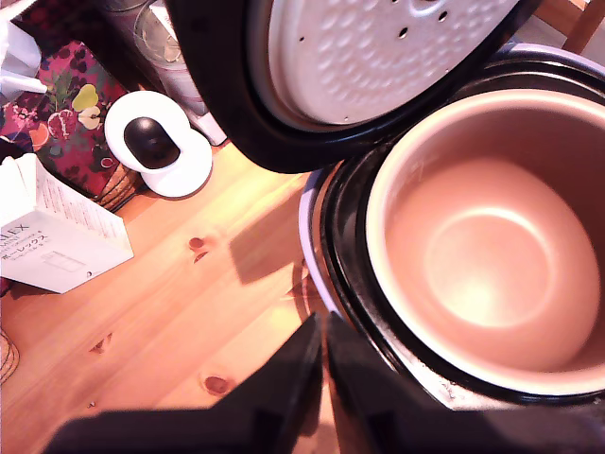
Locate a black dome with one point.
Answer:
[155,142]

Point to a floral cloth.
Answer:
(57, 105)

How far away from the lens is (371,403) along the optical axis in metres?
0.08

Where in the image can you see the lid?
[360,57]

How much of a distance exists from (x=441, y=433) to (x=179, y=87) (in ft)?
1.46

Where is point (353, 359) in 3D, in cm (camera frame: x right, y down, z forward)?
(1.1, 3.1, 9.8)

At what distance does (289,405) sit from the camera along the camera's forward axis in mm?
81

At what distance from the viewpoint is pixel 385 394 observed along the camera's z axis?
83 millimetres

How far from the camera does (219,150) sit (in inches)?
19.47

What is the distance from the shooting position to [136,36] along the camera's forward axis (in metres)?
0.42

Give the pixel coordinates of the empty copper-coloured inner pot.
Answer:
(482, 246)

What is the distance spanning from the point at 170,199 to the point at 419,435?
0.46 m

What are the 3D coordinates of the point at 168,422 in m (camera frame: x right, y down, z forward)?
(-0.018, 0.026, 0.057)

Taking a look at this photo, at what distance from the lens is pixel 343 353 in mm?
102

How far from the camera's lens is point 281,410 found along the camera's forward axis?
77mm

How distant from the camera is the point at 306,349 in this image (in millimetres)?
105
